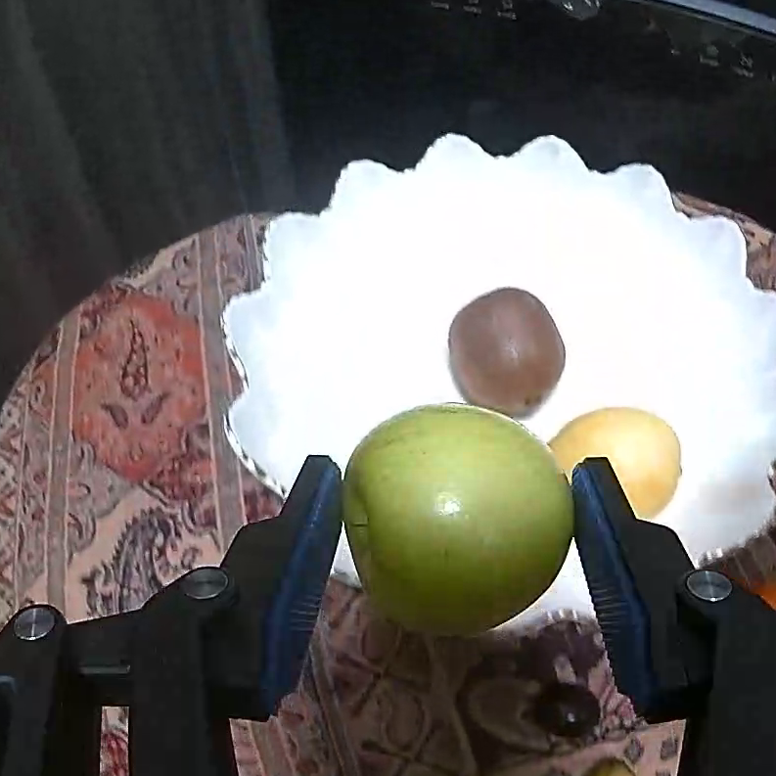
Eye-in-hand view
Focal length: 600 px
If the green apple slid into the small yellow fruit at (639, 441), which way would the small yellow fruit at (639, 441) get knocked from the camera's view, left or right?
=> Right.
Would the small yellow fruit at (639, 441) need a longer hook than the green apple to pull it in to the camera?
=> Yes.
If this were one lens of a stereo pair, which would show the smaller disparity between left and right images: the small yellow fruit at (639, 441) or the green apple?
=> The small yellow fruit.
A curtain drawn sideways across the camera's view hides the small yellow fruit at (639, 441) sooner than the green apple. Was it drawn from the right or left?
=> Right.
